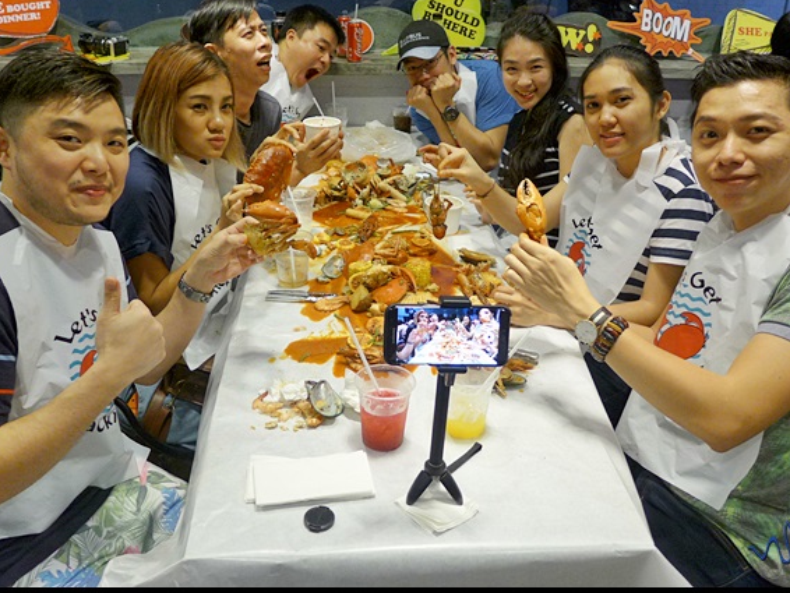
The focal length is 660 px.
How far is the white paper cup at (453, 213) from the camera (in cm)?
323.2
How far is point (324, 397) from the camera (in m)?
1.869
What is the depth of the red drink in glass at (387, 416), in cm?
170.8
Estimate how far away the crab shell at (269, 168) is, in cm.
261.9
